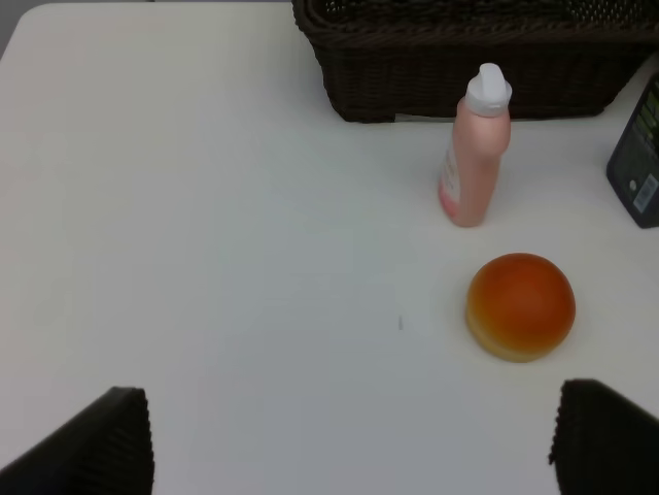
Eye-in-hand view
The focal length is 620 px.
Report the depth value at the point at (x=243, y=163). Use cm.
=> ~51.5 centimeters
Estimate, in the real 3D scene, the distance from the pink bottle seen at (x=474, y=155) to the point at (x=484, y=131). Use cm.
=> ~1.9 centimeters
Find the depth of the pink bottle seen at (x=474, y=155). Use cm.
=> ~42.0 centimeters
